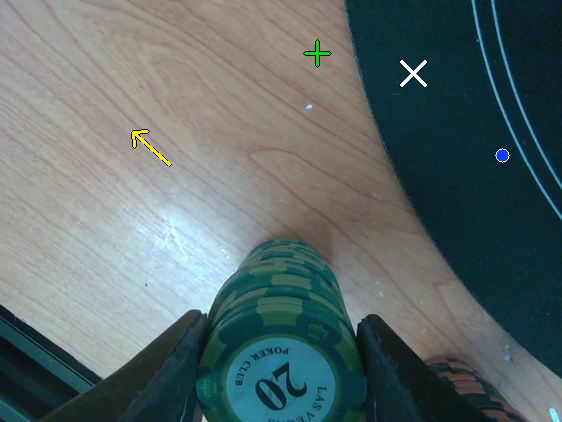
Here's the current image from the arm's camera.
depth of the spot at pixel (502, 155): 0.133 m
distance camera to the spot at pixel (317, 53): 0.133 m
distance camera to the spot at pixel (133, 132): 0.142 m
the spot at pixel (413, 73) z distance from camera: 0.131 m
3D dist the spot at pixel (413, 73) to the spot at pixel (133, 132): 0.114 m
